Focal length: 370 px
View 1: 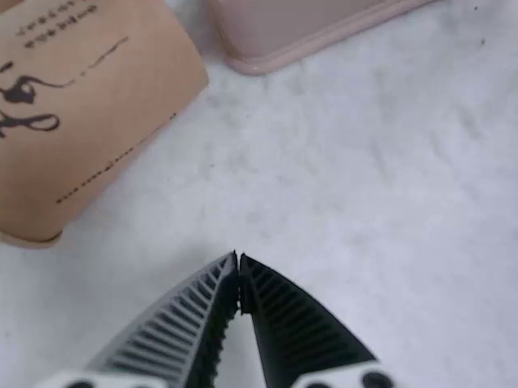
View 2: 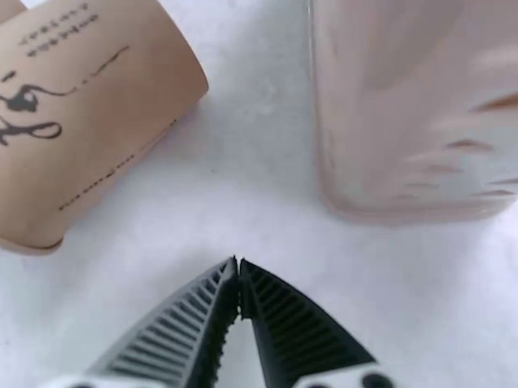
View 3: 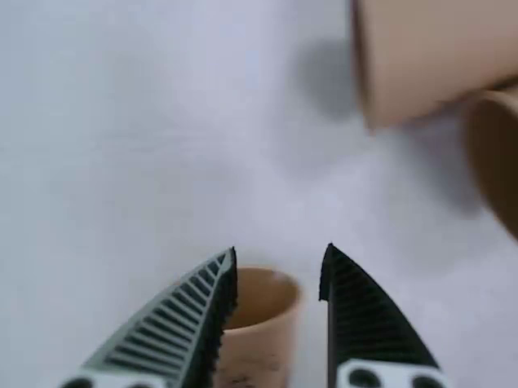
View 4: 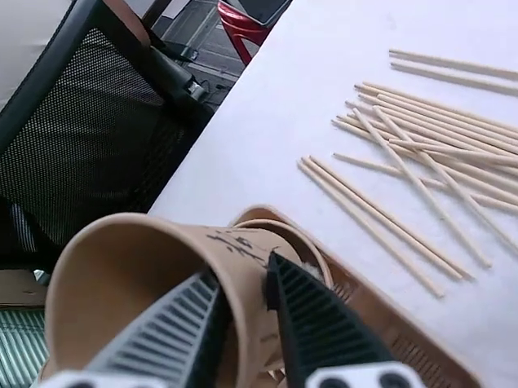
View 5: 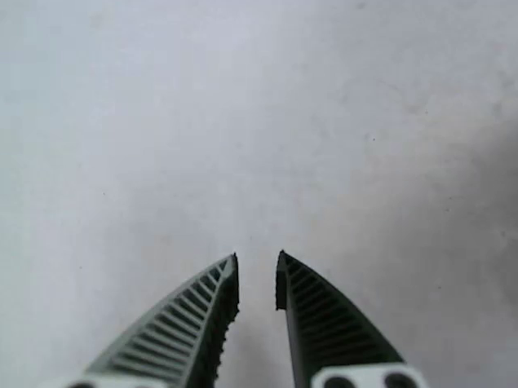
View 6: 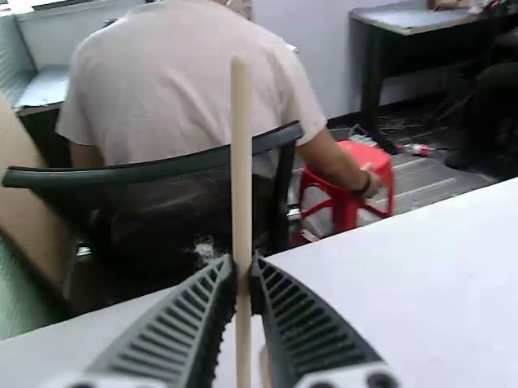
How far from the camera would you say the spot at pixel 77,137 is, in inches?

25.5 in

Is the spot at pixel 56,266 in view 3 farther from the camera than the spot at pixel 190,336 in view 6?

Yes

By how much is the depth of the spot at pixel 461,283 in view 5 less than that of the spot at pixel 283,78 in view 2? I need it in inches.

2.0 in

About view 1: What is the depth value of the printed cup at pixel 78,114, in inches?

5.6 in

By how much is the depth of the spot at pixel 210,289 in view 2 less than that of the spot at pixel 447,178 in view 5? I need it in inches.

1.6 in

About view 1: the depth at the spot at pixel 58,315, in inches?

7.3 in

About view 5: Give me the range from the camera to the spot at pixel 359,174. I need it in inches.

6.6 in

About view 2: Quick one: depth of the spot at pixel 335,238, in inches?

7.0 in

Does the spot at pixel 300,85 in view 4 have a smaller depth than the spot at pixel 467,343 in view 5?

No

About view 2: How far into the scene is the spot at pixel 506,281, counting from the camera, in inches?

6.4 in

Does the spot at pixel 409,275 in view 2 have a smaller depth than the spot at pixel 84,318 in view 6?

Yes

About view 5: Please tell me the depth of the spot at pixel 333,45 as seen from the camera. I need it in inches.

7.4 in

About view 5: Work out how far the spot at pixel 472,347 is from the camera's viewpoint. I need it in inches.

5.5 in

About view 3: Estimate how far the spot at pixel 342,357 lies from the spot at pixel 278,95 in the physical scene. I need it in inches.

5.5 in

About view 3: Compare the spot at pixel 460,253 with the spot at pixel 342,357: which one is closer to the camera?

The spot at pixel 342,357

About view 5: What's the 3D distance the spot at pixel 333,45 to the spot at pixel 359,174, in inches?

2.7 in

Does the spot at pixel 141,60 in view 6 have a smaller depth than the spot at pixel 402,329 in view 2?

No

